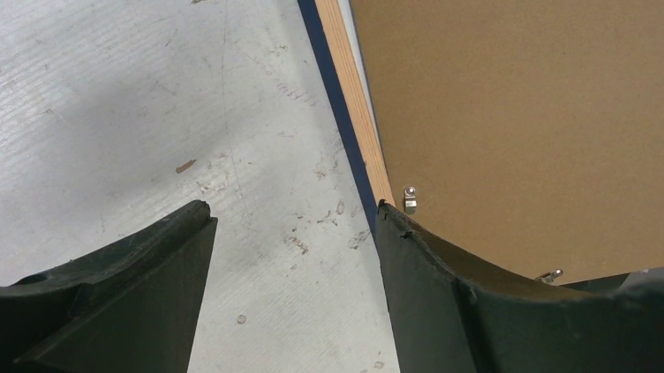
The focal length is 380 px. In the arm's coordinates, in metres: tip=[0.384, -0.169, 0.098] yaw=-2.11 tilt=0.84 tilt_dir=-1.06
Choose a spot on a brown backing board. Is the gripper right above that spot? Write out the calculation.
Brown backing board: pixel (521, 41)
Spot straight below the gripper: (225, 170)
Offset right in the picture ≈ 0.159 m
Offset up in the picture ≈ 0.077 m
Picture right, in the arm's axes = (cos(yaw), sin(yaw)) = (cos(-2.11), sin(-2.11)) = (-0.513, -0.858)
Picture up, in the arm's axes = (-sin(yaw), cos(yaw)) = (0.858, -0.513)
Move = offset right * picture right + offset up * picture up = 0.159 * (-0.513, -0.858) + 0.077 * (0.858, -0.513) = (-0.016, -0.176) m
New position = tip + move = (0.384, -0.169) + (-0.016, -0.176) = (0.368, -0.345) m
Distance to move = sqrt((-0.016)^2 + (-0.176)^2) = 0.177 m
Lined up (within 0.02 m)? 0.177 >= 0.02, so no
